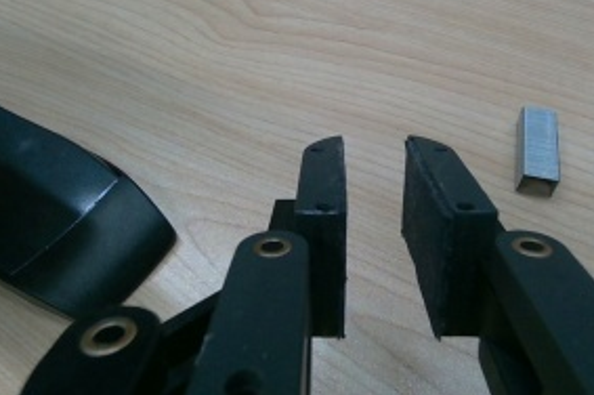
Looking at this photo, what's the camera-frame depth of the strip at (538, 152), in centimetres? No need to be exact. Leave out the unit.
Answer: 16
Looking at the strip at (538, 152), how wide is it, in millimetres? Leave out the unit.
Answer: 14
